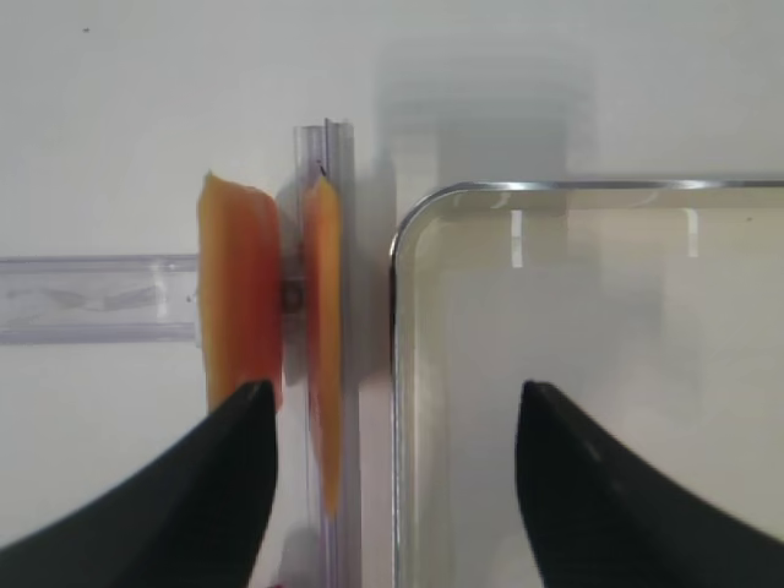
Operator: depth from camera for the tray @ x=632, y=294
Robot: The depth is 24.7 cm.
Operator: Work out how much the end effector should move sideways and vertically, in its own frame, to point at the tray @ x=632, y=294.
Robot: It's 9.8 cm to the right and 3.0 cm down.
